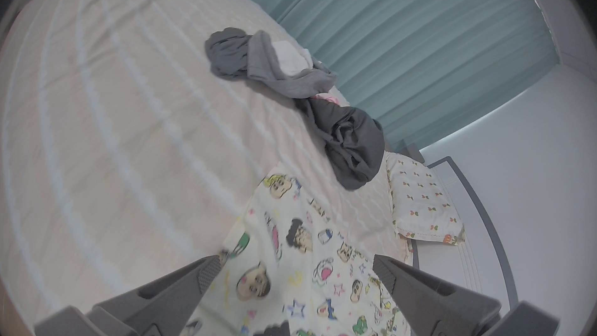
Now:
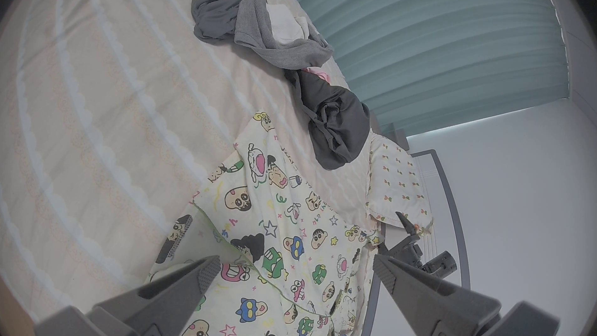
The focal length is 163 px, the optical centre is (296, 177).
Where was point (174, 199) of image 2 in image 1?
[202, 223]
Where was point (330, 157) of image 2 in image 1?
[350, 177]
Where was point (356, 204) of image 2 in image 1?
[383, 223]
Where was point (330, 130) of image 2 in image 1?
[348, 150]
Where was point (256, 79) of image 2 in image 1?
[271, 110]
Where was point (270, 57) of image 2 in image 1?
[282, 87]
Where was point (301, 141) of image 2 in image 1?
[321, 165]
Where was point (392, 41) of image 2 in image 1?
[386, 60]
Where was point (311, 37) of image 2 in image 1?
[315, 66]
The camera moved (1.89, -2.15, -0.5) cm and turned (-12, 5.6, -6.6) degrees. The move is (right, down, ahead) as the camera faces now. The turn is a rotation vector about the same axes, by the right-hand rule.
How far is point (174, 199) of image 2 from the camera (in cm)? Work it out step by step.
Match in image 1: (202, 223)
Lens distortion: too large to triangulate
Depth by eye ≈ 16.9 cm
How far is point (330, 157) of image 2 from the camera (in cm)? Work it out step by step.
Match in image 1: (350, 177)
Lens distortion: small
With the camera's turn undone = (350, 177) rotated by (12, -5.6, 6.6) degrees = (335, 148)
Parallax in y = 148 - 157 = -9 px, too small to triangulate
Depth by eye ≈ 44.5 cm
